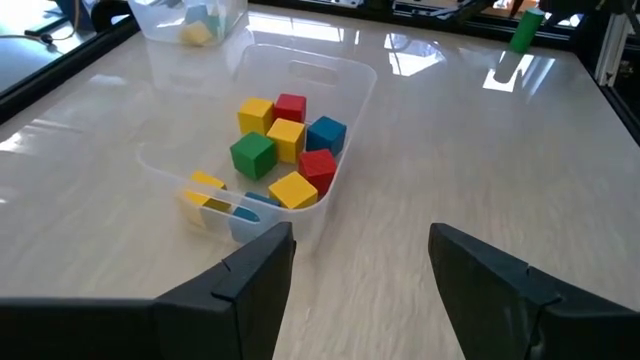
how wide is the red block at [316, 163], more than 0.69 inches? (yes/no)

yes

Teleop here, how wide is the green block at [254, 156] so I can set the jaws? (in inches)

My estimate is 1.7 inches.

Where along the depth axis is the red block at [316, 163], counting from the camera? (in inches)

It's 11.2 inches away.

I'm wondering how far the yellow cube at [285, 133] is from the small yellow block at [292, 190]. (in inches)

Close to 2.8 inches.

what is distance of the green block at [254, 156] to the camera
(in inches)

Roughly 11.3 inches from the viewpoint.

